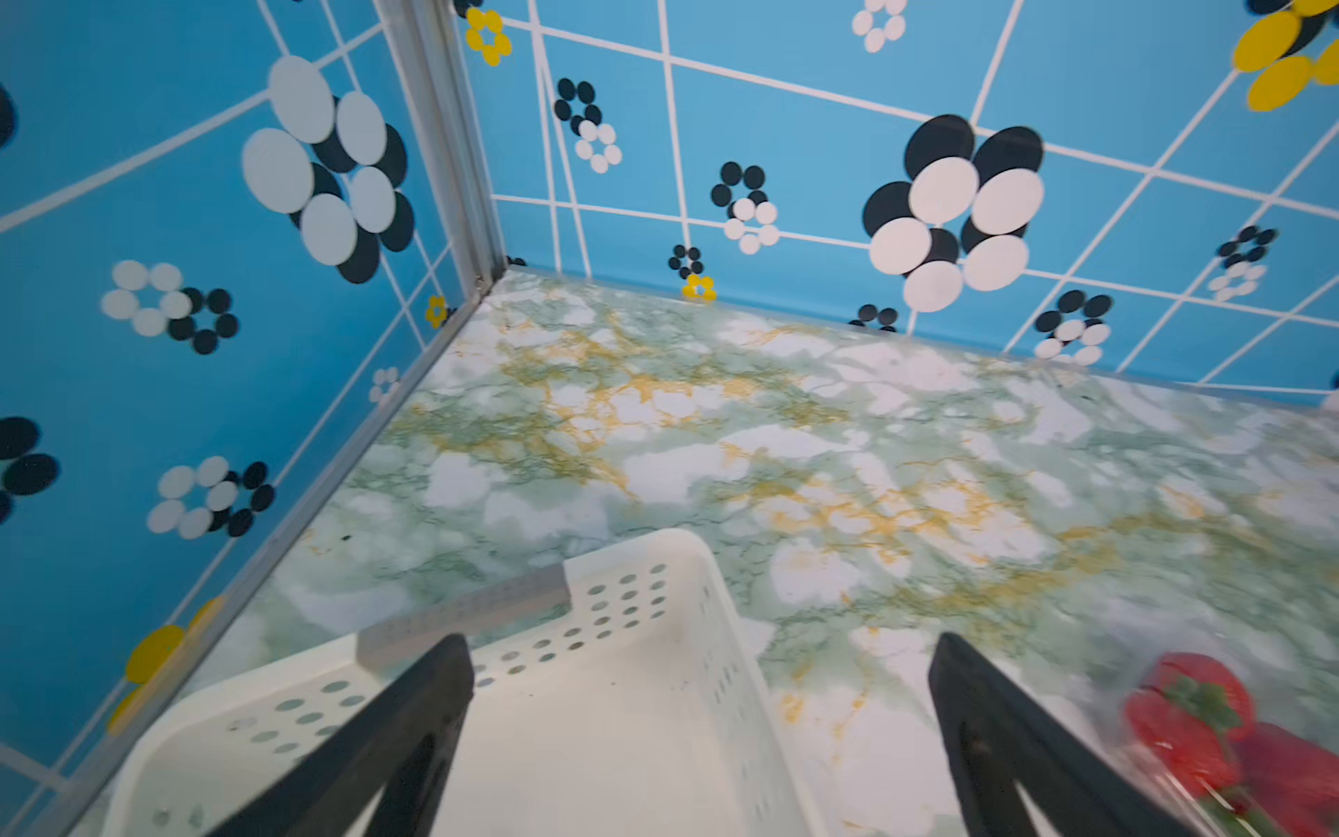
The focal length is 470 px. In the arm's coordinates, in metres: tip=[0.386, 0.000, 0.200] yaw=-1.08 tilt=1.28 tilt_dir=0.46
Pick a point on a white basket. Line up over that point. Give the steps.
White basket: at (621, 736)
Spot straight below the gripper: (648, 809)
Offset right in the picture ≈ -0.016 m
Offset up in the picture ≈ 0.028 m
Picture right, in the arm's axes = (cos(yaw), sin(yaw)) = (cos(-1.08), sin(-1.08)) = (0.471, -0.882)
Picture up, in the arm's axes = (-sin(yaw), cos(yaw)) = (0.882, 0.471)
Move = offset right × picture right + offset up × picture up = -0.016 × (0.471, -0.882) + 0.028 × (0.882, 0.471) = (0.017, 0.027) m
New position = tip + move = (0.386, 0.000) + (0.017, 0.027) = (0.403, 0.027) m
Distance to move = √(0.017² + 0.027²) = 0.032 m
Lined up before moving (within 0.02 m)? 0.032 ≥ 0.02, so no
